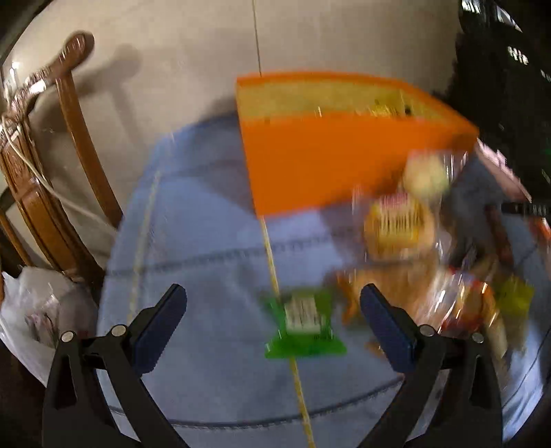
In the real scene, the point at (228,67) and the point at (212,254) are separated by 34.1cm, point to point.
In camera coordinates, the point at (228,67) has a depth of 30.7cm.
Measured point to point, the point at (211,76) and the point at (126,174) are 31.5cm apart.
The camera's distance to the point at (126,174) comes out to 42.6cm.
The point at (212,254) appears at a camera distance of 22.2cm.
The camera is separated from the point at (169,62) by 26.8cm.
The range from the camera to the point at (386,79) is 30.0cm.
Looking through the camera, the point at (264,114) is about 33.3cm away.
